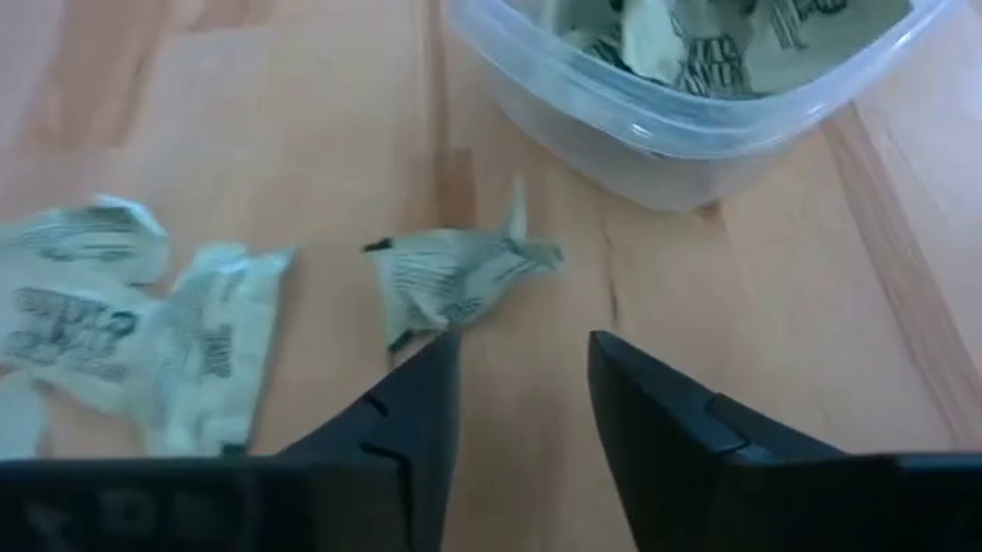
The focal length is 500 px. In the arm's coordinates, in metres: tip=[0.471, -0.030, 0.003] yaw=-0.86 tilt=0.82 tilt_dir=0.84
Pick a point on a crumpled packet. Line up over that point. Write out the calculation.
Crumpled packet: at (453, 276)
Where the gripper would land: (537, 370)
Gap right in the image ≈ -0.019 m
Gap up in the image ≈ 0.020 m
Image right, in the arm's axes = (cos(yaw), sin(yaw)) = (cos(-0.86), sin(-0.86)) = (0.652, -0.758)
Image up, in the arm's axes = (-sin(yaw), cos(yaw)) = (0.758, 0.652)
Move = gap right * image right + gap up * image up = -0.019 * (0.652, -0.758) + 0.020 * (0.758, 0.652) = (0.003, 0.027) m
New position = tip + move = (0.471, -0.030) + (0.003, 0.027) = (0.474, -0.003) m
Distance to move = sqrt(0.003^2 + 0.027^2) = 0.027 m
Lined up before the move (within 0.02 m)? 0.027 >= 0.02, so no
